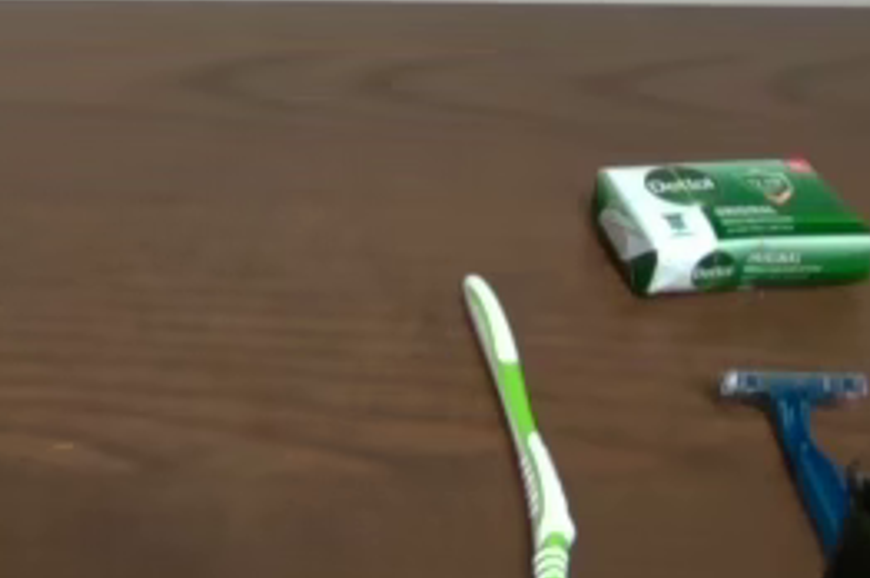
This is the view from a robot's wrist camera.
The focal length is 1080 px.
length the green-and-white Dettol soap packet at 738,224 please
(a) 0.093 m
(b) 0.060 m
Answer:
(a) 0.093 m
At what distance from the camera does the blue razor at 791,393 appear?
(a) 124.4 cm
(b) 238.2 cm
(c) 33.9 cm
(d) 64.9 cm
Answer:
(c) 33.9 cm
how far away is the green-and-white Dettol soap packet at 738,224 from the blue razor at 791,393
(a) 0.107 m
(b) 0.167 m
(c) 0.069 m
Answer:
(c) 0.069 m
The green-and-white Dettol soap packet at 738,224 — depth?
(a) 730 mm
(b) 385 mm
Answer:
(b) 385 mm
